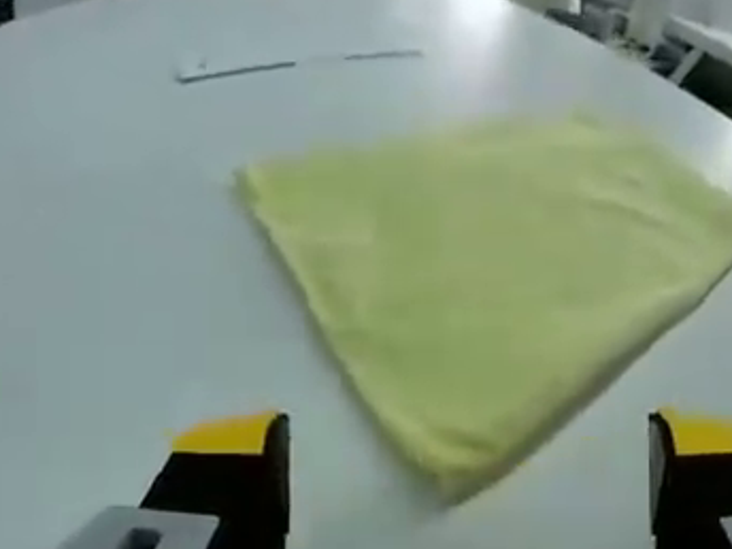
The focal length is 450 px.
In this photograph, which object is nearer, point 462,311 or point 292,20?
point 462,311

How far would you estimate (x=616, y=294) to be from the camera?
238 mm

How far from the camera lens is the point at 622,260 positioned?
0.852 feet

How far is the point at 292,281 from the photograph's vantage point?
23.4 centimetres

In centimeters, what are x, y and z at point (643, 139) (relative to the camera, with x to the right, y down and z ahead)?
(28.7, -14.0, 39.1)

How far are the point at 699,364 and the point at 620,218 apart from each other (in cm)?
13.3

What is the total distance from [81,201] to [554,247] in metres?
0.318

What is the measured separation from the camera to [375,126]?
0.354 metres

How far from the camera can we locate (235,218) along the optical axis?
0.264m

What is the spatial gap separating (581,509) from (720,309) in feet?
0.594

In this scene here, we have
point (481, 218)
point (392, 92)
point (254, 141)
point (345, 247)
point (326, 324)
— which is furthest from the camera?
point (392, 92)

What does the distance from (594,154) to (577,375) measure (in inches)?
9.31

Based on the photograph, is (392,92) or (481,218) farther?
(392,92)

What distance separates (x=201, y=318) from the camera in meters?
0.213

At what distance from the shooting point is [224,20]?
552 mm

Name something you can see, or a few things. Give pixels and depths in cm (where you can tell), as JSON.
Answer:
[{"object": "pale yellow towel-like garment", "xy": [490, 275], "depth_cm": 24.4}, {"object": "round white table", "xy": [18, 296]}]

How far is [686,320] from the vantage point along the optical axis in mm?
224

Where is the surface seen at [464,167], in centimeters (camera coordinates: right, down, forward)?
(7.1, -7.8, 31.5)
